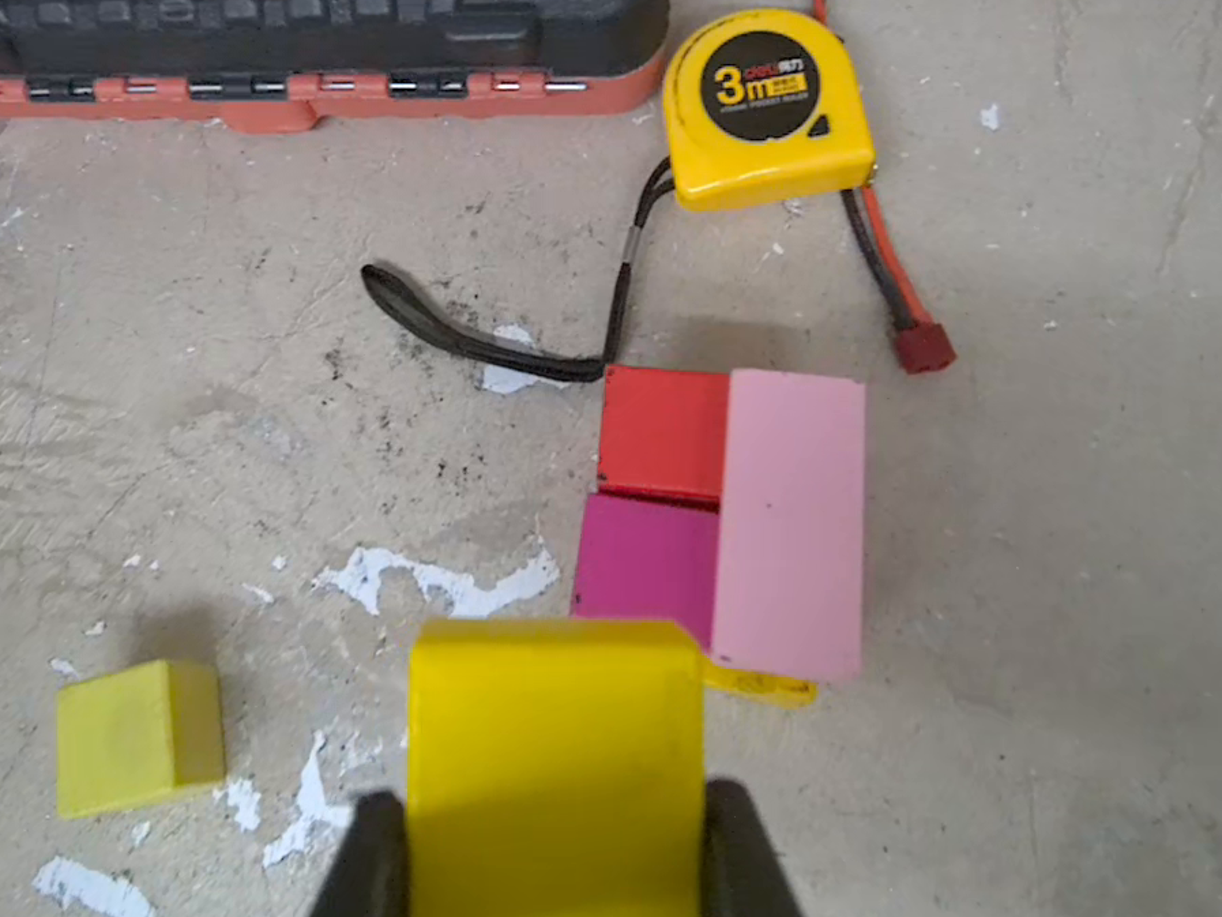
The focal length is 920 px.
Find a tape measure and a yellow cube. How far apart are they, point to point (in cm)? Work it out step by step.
Tape measure: at (764, 117), depth ≈ 27.0 cm
Yellow cube: at (138, 720), depth ≈ 22.9 cm
Gap across the image ≈ 22.3 cm
Depth gap = 27.0 − 22.9 = 4.1 cm
Distance = √(gap across the image² + depth gap²) = √(22.3² + 4.1²) = 22.7 cm
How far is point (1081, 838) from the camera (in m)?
0.219
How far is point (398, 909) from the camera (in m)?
0.083
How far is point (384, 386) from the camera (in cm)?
28.5
